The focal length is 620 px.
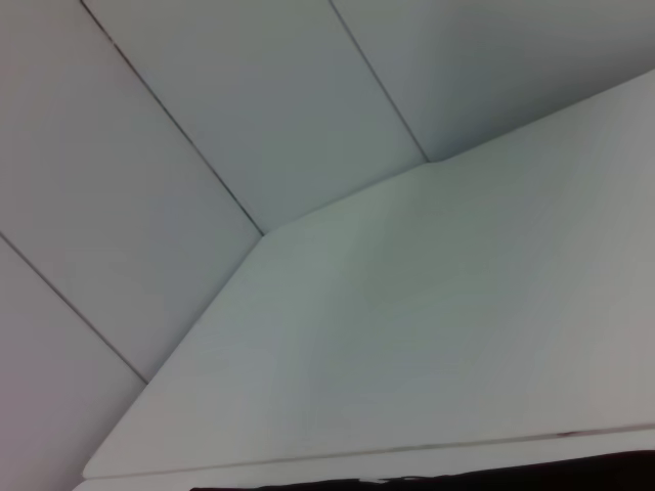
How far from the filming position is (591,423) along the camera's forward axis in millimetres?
419

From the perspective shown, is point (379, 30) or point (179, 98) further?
point (179, 98)

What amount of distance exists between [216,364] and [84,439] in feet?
0.760

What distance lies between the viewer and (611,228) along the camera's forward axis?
1.884ft

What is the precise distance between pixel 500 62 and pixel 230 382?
0.557 m

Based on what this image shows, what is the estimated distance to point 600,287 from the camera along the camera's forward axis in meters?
0.520

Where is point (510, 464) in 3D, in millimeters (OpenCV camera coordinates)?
(122, 150, 432)

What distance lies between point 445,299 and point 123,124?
0.667 metres

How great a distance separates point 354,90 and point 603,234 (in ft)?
1.609

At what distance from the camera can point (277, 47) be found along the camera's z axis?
95.0cm

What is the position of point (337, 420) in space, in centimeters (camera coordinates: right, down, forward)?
(0.3, 16.5, 59.3)

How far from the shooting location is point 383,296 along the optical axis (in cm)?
73.4

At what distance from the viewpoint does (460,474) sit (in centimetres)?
45.0

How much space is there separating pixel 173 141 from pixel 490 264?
67.6cm

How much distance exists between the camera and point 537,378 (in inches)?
18.92

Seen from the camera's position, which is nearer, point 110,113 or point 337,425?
point 337,425

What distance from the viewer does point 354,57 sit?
91.6 centimetres

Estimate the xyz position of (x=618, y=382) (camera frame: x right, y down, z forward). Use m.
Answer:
(0.197, 0.093, 0.433)

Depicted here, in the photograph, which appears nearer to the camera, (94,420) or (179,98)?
(94,420)

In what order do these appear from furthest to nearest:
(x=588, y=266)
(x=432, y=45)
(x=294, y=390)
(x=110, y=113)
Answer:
(x=110, y=113) > (x=432, y=45) > (x=294, y=390) > (x=588, y=266)

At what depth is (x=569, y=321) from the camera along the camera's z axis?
0.509 m

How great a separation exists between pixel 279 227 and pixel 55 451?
1.771ft

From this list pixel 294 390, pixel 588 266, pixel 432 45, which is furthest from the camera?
pixel 432 45
